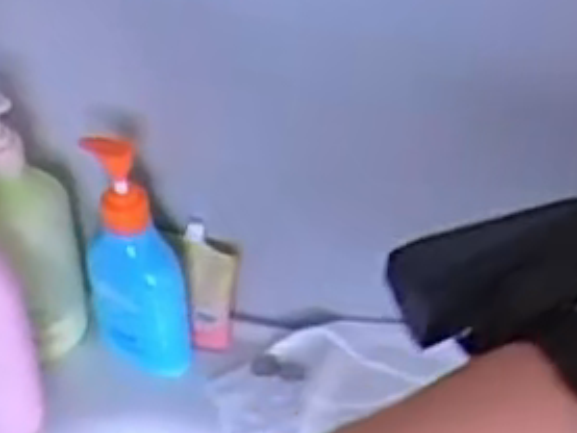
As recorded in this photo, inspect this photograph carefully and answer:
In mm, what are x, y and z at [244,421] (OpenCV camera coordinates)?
(-29, 135, 838)

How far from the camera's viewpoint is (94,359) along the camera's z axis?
2.950ft

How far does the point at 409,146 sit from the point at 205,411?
23.4cm

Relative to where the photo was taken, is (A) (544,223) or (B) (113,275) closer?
(A) (544,223)

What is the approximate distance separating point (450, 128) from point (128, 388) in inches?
11.33

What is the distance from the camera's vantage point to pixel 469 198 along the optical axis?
3.057ft

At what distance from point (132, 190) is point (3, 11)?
0.139m

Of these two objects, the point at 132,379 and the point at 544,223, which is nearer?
the point at 544,223

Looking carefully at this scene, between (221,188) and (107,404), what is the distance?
0.170 m

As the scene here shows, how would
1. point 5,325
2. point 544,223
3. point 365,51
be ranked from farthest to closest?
1. point 365,51
2. point 5,325
3. point 544,223

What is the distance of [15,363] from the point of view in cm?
78.4

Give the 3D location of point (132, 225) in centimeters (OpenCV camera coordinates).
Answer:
(-10.2, 0.6, 83.8)

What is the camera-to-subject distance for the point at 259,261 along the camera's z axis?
3.077ft

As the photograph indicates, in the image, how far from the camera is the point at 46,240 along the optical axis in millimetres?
853

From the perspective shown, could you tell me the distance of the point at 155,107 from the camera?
862 millimetres

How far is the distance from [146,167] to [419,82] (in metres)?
0.196

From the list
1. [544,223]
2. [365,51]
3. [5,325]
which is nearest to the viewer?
[544,223]

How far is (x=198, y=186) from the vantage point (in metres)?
0.893

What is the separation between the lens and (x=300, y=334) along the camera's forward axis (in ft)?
2.929

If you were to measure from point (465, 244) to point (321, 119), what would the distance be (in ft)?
1.574

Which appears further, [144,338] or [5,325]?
[144,338]

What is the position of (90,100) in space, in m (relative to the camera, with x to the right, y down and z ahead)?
(-0.133, -0.077, 0.869)

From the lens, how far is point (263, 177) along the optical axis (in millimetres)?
901
